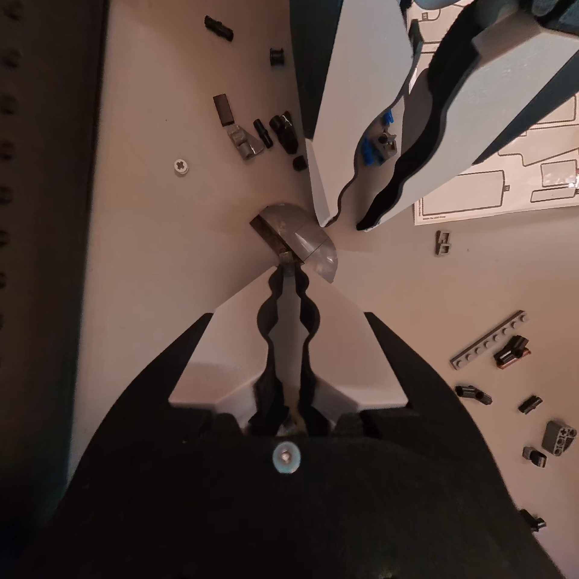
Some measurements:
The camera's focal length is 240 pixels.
Prompt: Distance of pixel (165, 295) from the lens? No need to be exact.
Response: 16 cm

Prompt: Check whether the distance from the camera to pixel (541, 149) is below 10 cm.
Response: No

Prompt: What's the distance from my viewpoint to pixel (280, 30)? No need to be exact.
Response: 15 cm

Prompt: Check: pixel (254, 9) nearer than 30 cm to camera?
Response: Yes

Prompt: between pixel (549, 65) and pixel (455, 140) which is further from camera
Response: Pixel (455, 140)

